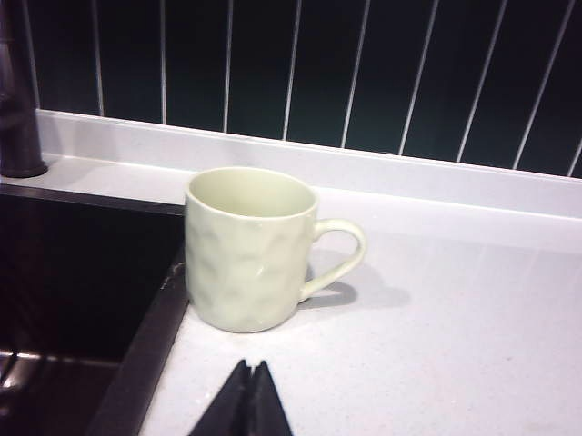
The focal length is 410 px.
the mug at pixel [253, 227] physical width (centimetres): 12.3
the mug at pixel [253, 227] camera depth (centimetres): 24.7
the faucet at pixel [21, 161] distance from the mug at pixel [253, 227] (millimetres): 357
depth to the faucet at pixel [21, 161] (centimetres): 45.9
